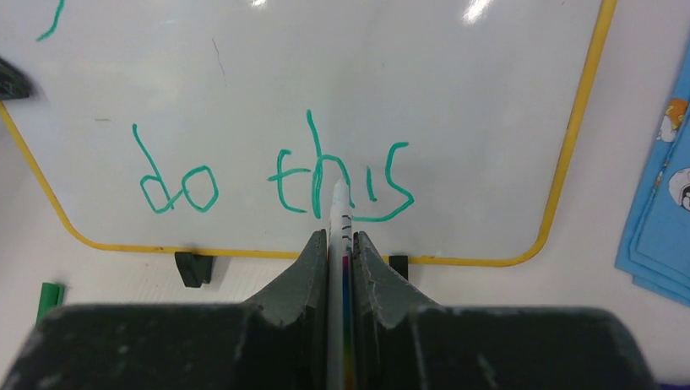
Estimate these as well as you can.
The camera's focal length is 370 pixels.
**Question:** Along the viewing direction, how far away is the spot at pixel (446, 267), in cm? Answer in JSON.
**Answer:** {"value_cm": 27.8}

**Question:** Along the viewing direction, how far away is the spot at pixel (186, 283), in cm? Answer in JSON.
**Answer:** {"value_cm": 27.6}

**Question:** Along the viewing direction, how far away is the spot at pixel (262, 193), in cm? Answer in JSON.
**Answer:** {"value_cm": 24.4}

**Question:** Along the viewing direction, how far away is the spot at pixel (342, 200), in cm? Answer in JSON.
**Answer:** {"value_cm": 17.7}

**Question:** Along the viewing direction, how far away is the spot at pixel (339, 241), in cm? Answer in JSON.
**Answer:** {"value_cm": 13.9}

**Question:** Along the viewing direction, how far away is the spot at pixel (328, 274), in cm? Answer in JSON.
**Answer:** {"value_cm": 12.1}

**Question:** Distance, the spot at pixel (342, 200) to the spot at pixel (262, 193), in cm? Answer in JSON.
**Answer:** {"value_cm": 8.6}

**Question:** The spot at pixel (308, 55) is how far from the camera, in cm? Answer in JSON.
**Answer:** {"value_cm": 19.3}

